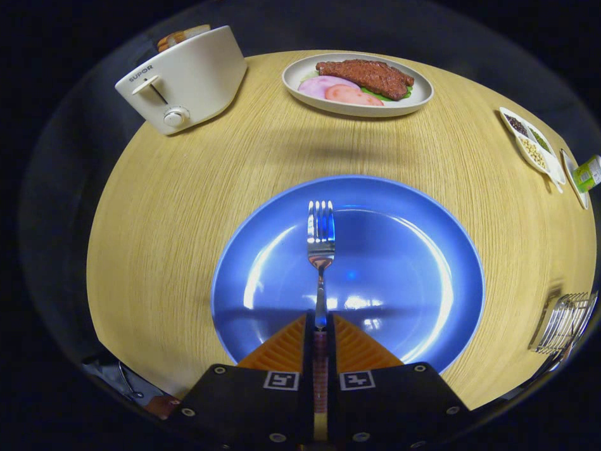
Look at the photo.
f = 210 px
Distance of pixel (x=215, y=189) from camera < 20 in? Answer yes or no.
Yes
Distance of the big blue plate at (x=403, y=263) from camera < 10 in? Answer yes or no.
Yes
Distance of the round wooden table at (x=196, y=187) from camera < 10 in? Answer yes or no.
Yes
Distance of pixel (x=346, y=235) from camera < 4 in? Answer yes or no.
No
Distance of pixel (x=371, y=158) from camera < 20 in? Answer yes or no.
Yes
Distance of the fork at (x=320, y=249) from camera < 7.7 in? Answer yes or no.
Yes
